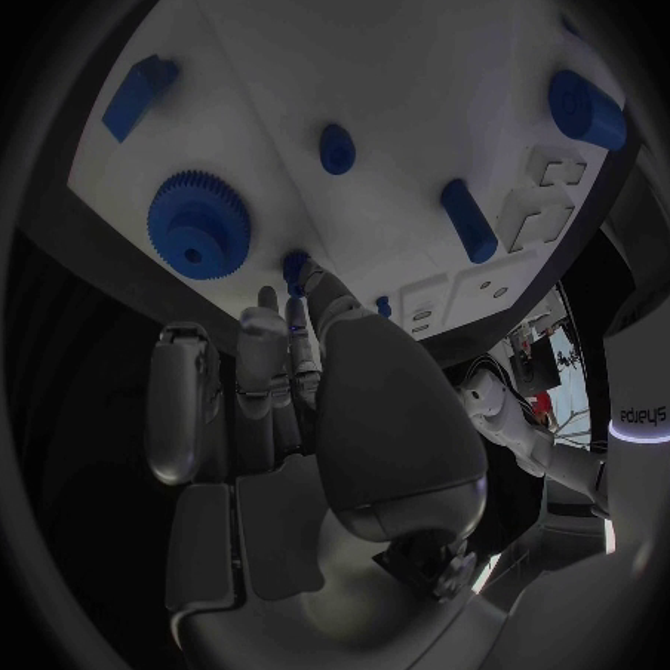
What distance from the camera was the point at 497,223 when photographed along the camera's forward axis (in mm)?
128

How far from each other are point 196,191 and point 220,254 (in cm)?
3.1

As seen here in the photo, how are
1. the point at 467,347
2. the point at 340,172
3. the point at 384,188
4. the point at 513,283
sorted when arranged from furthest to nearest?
the point at 467,347
the point at 513,283
the point at 384,188
the point at 340,172

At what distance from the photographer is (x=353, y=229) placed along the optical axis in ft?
0.367

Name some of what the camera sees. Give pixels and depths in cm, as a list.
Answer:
- short blue cylinder [469,221]: 8.0 cm
- blue gear [199,224]: 8.0 cm
- small blue peg [295,269]: 12.9 cm
- blue stud [337,146]: 6.1 cm

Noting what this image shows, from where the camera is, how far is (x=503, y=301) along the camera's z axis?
0.249 meters

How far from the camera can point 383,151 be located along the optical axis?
75 millimetres

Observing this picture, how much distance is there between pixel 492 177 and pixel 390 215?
0.275ft

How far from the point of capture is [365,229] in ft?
0.370

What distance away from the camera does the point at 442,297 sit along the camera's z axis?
0.210 metres

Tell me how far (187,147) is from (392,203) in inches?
4.30

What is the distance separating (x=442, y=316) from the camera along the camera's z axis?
0.852ft

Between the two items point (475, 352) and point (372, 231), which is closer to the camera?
point (372, 231)

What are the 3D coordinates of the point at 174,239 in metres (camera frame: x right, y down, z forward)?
(-0.085, -0.040, 0.080)

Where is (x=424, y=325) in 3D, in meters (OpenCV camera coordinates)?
(0.126, -0.011, 0.263)

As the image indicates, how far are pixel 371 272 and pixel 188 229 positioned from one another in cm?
13.6

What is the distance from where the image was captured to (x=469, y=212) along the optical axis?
3.16 inches
